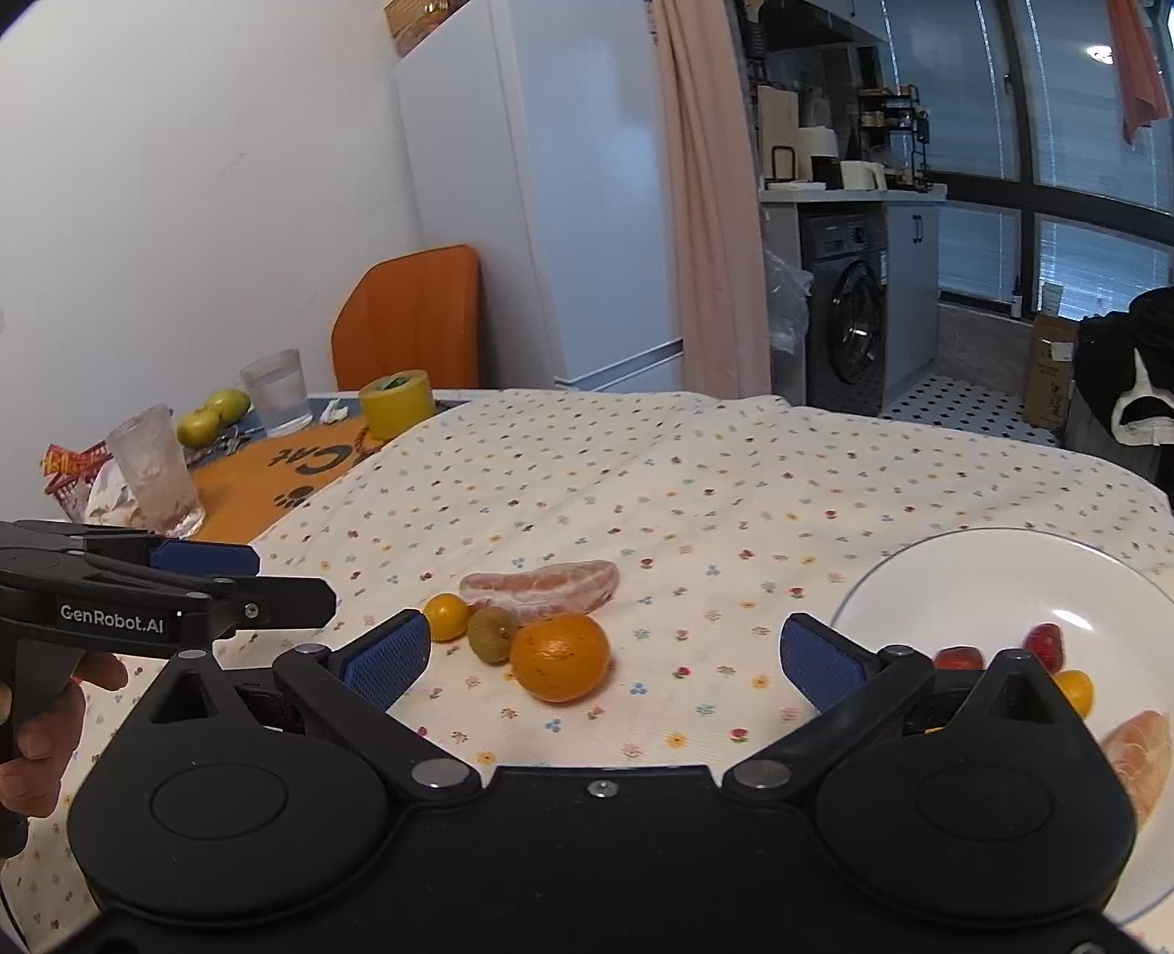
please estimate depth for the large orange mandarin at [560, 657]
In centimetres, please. ~22.3 cm.
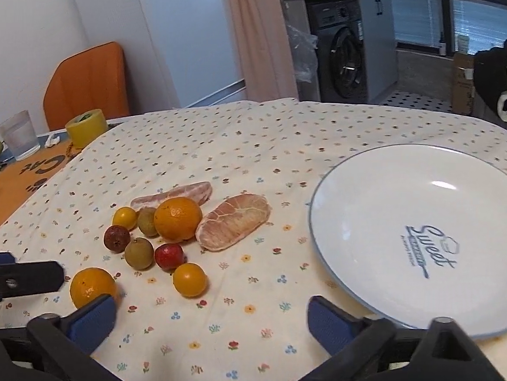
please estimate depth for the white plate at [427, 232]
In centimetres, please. ~22.7 cm.
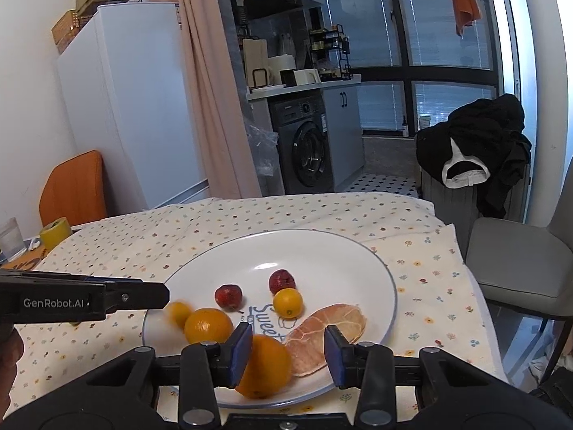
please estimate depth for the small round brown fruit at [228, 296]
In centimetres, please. ~26.3 cm.
